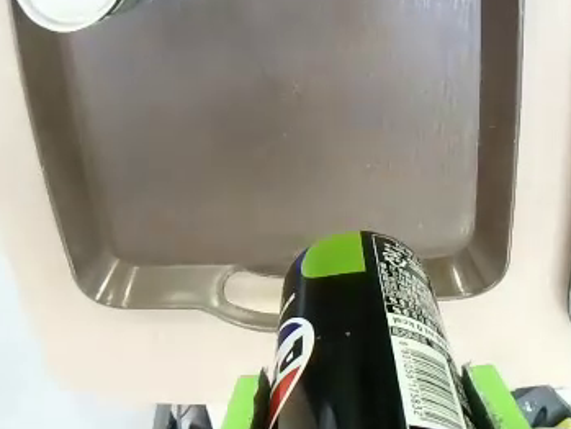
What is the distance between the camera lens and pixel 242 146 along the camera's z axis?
1.176ft

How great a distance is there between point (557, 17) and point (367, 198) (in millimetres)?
161

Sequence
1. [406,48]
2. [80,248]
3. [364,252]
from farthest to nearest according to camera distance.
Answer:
[80,248] → [406,48] → [364,252]

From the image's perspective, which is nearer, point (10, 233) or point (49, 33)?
point (49, 33)

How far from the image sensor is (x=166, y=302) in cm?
39.7

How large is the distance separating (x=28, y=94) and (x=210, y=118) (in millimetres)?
114

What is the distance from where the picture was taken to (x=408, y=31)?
1.034 feet

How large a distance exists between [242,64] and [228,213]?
0.322 ft

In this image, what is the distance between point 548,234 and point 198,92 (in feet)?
0.802

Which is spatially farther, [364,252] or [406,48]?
[406,48]

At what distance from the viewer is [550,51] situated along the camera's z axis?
12.29 inches

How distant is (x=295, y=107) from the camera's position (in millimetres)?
343

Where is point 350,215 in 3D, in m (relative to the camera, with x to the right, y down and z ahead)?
(0.041, 0.000, 0.372)

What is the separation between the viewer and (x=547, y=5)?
30.0 cm

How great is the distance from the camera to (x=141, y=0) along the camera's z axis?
24.2cm

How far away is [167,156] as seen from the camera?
36.7 centimetres

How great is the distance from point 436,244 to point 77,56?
25.8 centimetres

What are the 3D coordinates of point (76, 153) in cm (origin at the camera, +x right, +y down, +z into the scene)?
(-13.7, -4.0, 37.0)

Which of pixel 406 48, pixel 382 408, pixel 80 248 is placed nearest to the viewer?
pixel 382 408

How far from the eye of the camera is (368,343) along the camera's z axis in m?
0.127

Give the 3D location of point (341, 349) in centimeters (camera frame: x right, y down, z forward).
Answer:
(1.2, 3.0, 12.8)

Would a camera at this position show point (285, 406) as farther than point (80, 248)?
No

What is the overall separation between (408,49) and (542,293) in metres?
0.201
